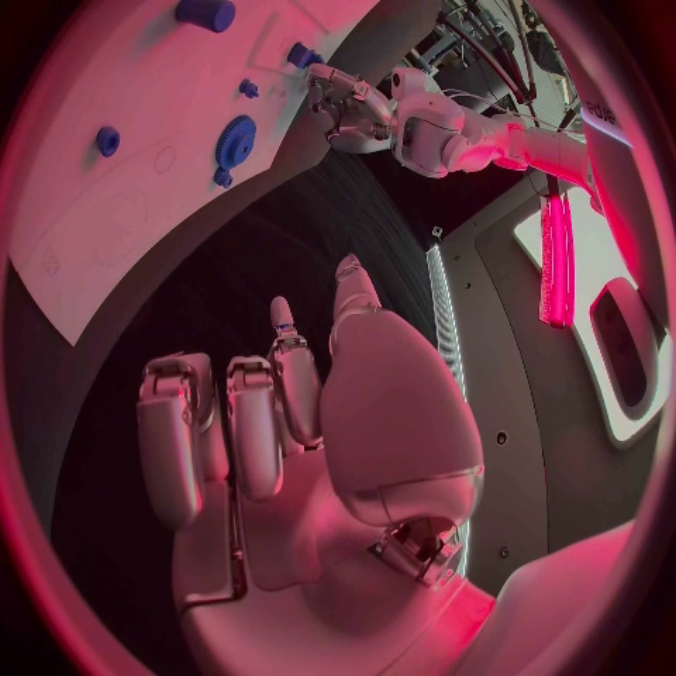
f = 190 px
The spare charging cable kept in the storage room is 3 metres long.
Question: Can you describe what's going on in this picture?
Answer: A robotic hand with jointed fingers fills the foreground, seen through a round fisheye view with pinkish-red lighting. Beyond it, another robotic arm reaches toward a pale surface with several blue parts on it. Cables and a glowing pink strip are visible toward the right side.

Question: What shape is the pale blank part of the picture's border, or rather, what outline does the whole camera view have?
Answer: Roughly circular

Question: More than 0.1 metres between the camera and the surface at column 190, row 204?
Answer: yes

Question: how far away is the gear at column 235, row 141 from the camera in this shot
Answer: 0.16 metres

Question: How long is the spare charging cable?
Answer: 3 metres

